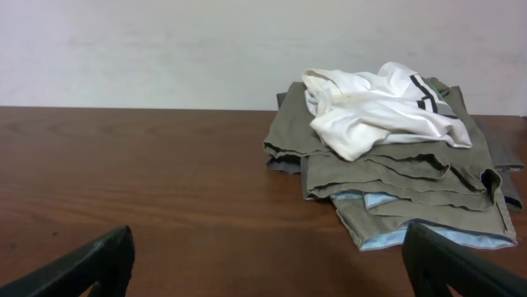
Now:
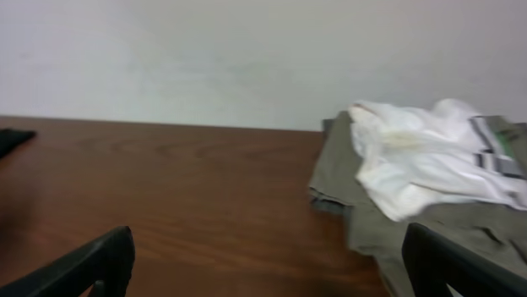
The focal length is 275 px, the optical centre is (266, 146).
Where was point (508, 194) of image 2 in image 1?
[447, 131]
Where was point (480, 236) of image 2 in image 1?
[426, 167]
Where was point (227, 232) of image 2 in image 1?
[179, 194]
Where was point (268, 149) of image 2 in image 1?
[224, 125]
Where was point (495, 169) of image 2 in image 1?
[434, 111]
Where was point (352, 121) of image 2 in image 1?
[305, 87]
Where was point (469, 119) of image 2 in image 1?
[410, 76]
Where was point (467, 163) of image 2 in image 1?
[410, 106]
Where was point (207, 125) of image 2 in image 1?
[159, 108]
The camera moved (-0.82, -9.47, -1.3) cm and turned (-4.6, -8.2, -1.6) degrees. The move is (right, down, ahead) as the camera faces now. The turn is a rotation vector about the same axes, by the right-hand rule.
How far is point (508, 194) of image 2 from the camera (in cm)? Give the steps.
Match in image 1: (447, 131)
Lens distortion: small
Corrected for the turn = (447, 131) rotated by (4.6, 8.2, 1.6) degrees = (512, 112)
Shift in y = 112 - 194 = -82 px
Pixels from centre = 112 - 146 = -34 px
Depth = (focal length * move down - pixels from centre * move ahead) / shift = (275 * (-9.47) - (-34) * (-1.3)) / (-82) = (-2604.25 - 44.2) / (-82) = -2648.45 / (-82) = 32.3 cm
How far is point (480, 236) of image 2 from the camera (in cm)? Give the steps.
Match in image 1: (426, 167)
Lens distortion: small
Corrected for the turn = (426, 167) rotated by (4.6, 8.2, 1.6) degrees = (483, 151)
Shift in y = 151 - 236 = -85 px
Pixels from centre = 151 - 146 = 5 px
Depth = (focal length * move down - pixels from centre * move ahead) / shift = (275 * (-9.47) - 5 * (-1.3)) / (-85) = (-2604.25 - (-6.5)) / (-85) = -2597.75 / (-85) = 30.6 cm
